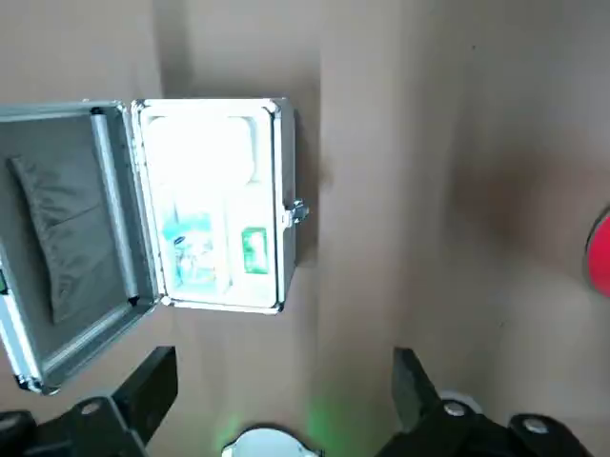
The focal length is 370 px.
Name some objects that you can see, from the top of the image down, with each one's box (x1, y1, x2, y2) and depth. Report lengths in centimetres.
silver metal case: [0, 99, 308, 394], 34.6 cm
green packet: [241, 227, 269, 274], 45.3 cm

